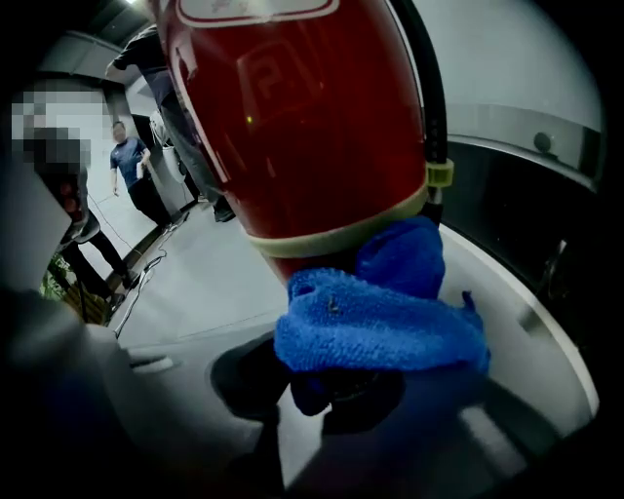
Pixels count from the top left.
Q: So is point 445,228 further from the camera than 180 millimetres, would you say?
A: Yes.
